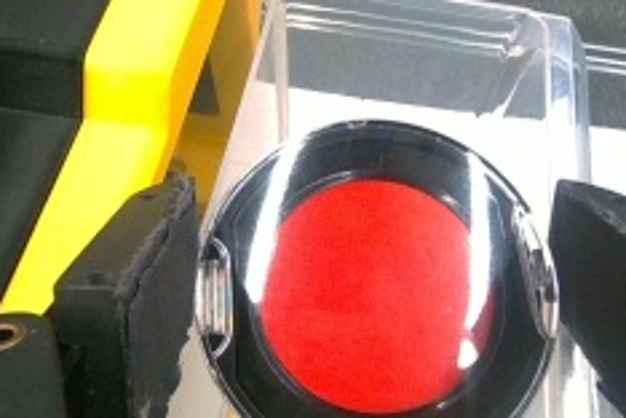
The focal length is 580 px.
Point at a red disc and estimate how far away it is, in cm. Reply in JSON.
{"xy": [373, 296], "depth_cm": 8.5}
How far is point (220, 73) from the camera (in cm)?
14.7
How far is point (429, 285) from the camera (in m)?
0.086
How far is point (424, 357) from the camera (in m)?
0.082
